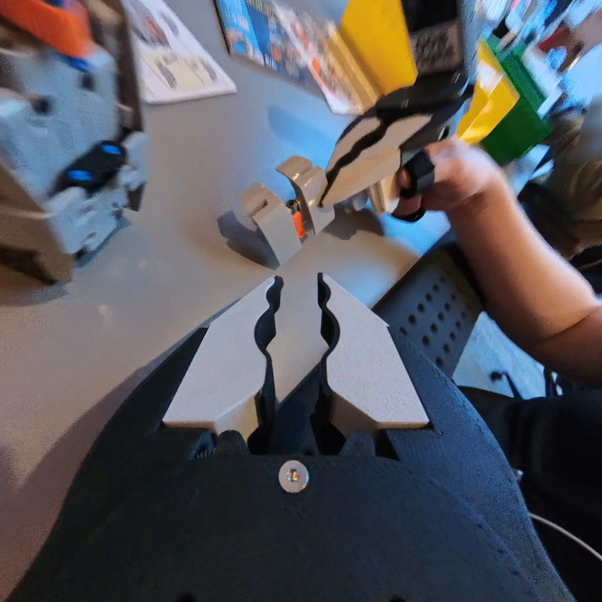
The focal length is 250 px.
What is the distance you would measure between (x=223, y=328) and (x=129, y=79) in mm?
90

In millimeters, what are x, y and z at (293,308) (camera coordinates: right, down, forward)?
(-6, 6, 196)

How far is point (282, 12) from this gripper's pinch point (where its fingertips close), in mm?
408

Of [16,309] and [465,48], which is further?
[465,48]

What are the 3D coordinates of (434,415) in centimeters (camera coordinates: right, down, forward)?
(3.4, 2.9, 6.5)

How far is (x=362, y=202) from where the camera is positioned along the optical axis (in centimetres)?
24.1

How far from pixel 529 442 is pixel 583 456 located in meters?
0.03

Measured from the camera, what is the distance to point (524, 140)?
0.62m

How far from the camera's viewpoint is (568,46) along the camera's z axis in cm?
131.0

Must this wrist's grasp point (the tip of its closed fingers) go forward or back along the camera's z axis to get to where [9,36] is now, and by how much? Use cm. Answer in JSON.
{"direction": "back", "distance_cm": 9.8}

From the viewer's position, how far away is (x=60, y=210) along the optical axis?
0.251 feet

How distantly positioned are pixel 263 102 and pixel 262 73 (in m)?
0.04

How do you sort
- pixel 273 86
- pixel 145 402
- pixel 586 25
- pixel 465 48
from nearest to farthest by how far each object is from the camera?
pixel 145 402 → pixel 465 48 → pixel 273 86 → pixel 586 25

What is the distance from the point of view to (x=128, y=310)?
0.458ft

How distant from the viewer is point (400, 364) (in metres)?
0.08

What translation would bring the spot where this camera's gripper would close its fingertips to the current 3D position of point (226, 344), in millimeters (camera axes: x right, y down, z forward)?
(-25, 30, -65)

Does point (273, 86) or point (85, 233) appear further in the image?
point (273, 86)

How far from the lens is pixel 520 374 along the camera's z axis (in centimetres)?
183.4

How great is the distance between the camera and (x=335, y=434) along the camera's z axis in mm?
156

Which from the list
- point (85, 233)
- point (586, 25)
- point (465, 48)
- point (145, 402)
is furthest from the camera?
point (586, 25)

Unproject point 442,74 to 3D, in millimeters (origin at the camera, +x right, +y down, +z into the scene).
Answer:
(120, -192, 214)

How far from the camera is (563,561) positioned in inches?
5.69

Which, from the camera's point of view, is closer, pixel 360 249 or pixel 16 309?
pixel 16 309

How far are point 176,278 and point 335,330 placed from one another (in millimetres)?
114

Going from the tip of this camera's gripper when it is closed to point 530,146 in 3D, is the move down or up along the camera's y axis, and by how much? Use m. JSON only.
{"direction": "up", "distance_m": 0.363}

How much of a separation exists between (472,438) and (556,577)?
0.074ft

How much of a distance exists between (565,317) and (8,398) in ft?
1.56
